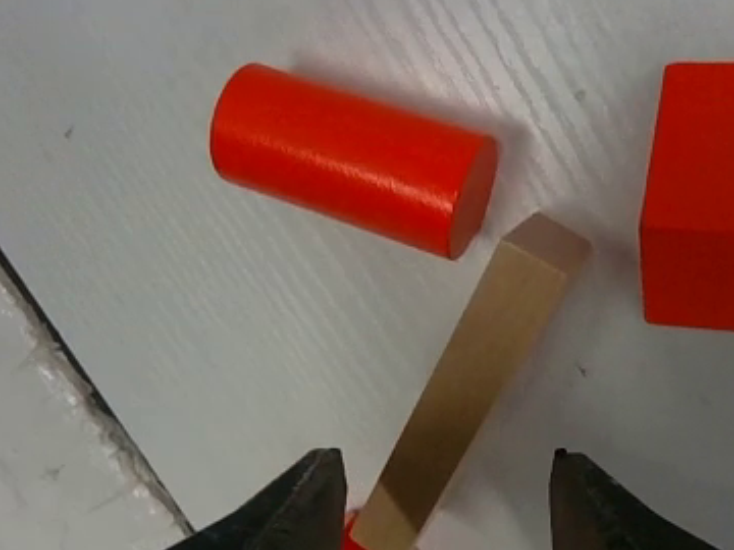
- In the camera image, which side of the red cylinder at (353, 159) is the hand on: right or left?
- right
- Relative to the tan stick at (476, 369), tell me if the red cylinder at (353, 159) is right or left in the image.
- left
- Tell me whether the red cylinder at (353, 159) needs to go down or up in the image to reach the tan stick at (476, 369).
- down
